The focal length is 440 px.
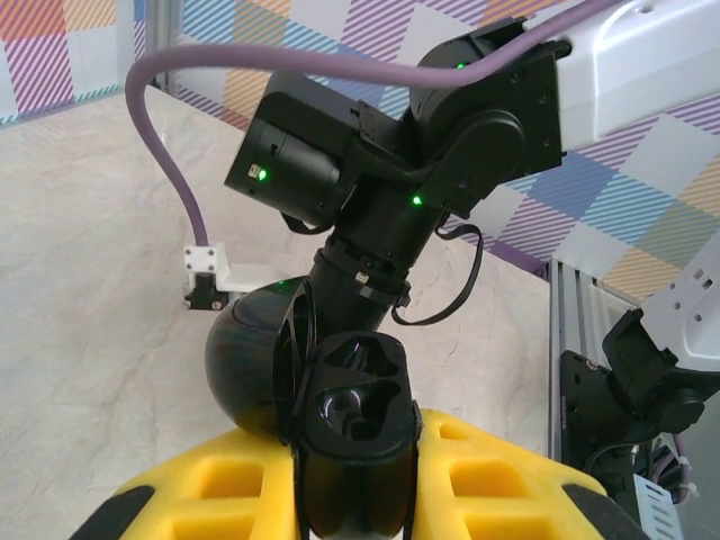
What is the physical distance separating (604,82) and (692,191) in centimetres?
53.0

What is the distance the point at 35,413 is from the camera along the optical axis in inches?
12.24

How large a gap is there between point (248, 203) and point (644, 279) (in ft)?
2.001

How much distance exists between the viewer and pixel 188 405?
35.1 cm

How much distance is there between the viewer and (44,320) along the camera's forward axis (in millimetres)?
364

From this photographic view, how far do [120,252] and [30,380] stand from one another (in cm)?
15.4

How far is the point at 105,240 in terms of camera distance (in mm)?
447

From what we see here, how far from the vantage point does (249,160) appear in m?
0.223

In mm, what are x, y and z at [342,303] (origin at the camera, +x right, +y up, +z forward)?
(-7, -19, 263)

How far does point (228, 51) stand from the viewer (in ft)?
0.522

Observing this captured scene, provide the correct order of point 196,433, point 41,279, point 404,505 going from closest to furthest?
1. point 404,505
2. point 196,433
3. point 41,279

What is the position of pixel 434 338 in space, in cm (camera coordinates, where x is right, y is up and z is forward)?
(9.1, -7.4, 49.4)

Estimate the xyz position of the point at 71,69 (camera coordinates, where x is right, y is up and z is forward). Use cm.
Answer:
(-39.6, 28.4, 61.3)

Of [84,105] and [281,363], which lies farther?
[84,105]

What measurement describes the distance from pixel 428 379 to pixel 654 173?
0.444 meters

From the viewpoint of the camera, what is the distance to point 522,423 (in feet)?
1.457

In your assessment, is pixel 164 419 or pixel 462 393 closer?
pixel 164 419

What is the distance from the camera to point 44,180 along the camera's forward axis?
0.481 metres

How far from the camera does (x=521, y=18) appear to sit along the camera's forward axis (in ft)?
0.734

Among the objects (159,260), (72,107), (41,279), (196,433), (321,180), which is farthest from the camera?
(72,107)

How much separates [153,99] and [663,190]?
76.3 centimetres

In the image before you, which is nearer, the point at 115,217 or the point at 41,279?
the point at 41,279

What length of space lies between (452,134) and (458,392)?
31.1 cm
